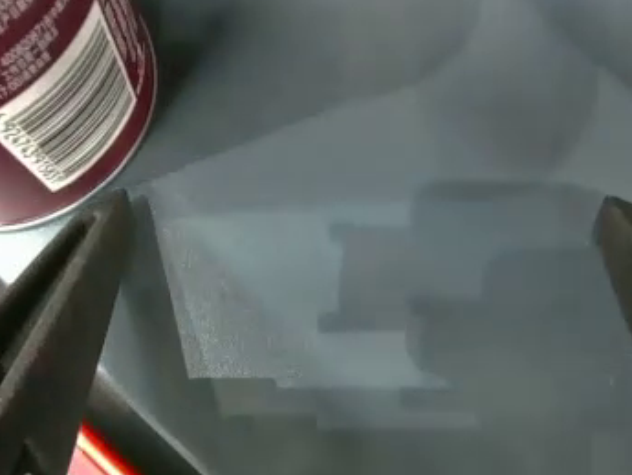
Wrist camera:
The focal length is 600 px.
In this picture, how far from the camera is the spot at pixel x=235, y=112 in millimetres? -> Around 133 millimeters.
What's the depth to the spot at pixel x=305, y=406 in millimetres? -> It's 121 millimeters away.
Please report the distance between the lens and the spot at pixel x=22, y=26. Answer in millimetres. -> It's roughly 77 millimeters from the lens.
Give the depth of the spot at pixel x=228, y=107 relative to the camera. Answer in millimetres. -> Its depth is about 133 millimeters.
How far into the scene is the spot at pixel x=416, y=160, counting from the camera in millimetres? -> 135 millimeters from the camera.
Find the depth of the spot at pixel x=407, y=285. Answer in millimetres. -> Around 128 millimeters.
How far from the camera would you say the spot at pixel x=65, y=187 is in millimetres? -> About 116 millimeters.
How much distance lies between the spot at pixel x=416, y=160 and the spot at pixel x=407, y=285, point to point in millimetres? -> About 29 millimeters.
